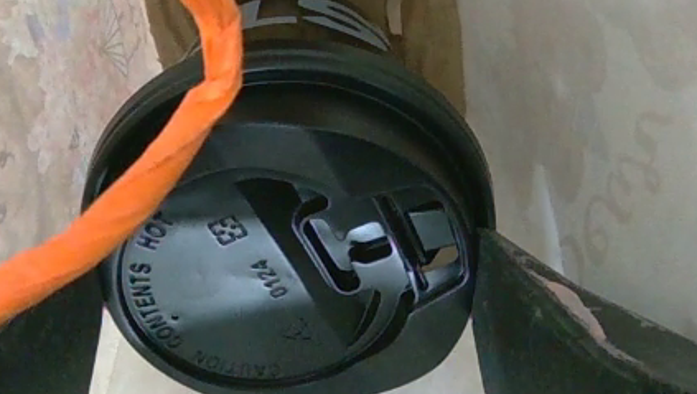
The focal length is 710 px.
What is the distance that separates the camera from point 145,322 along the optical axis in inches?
5.77

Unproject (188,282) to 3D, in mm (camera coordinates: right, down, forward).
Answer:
(-33, 17, 143)

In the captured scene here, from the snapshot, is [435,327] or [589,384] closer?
[589,384]

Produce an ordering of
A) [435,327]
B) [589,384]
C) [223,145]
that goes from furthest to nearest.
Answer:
[435,327] → [223,145] → [589,384]

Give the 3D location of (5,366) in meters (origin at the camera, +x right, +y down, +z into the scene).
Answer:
(-0.044, 0.022, 0.090)

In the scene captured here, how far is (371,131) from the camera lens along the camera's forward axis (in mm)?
131

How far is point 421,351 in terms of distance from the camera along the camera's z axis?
0.500ft

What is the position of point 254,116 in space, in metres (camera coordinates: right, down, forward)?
(-0.017, -0.015, 0.127)

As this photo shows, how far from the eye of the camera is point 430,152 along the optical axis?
13.6 cm

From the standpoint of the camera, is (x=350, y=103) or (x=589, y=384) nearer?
(x=589, y=384)

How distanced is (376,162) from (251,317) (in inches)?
1.74

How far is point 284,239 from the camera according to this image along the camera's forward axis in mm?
140

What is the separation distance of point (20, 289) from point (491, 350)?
8.0cm

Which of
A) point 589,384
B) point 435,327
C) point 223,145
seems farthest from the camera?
point 435,327

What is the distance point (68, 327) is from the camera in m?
0.114

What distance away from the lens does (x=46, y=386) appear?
0.105m

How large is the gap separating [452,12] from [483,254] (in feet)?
0.329

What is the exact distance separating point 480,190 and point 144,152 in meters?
0.065

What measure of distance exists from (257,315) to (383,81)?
5.5cm

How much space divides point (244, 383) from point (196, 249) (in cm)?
3.5

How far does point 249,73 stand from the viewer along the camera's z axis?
13.2 cm

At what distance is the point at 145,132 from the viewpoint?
0.441ft
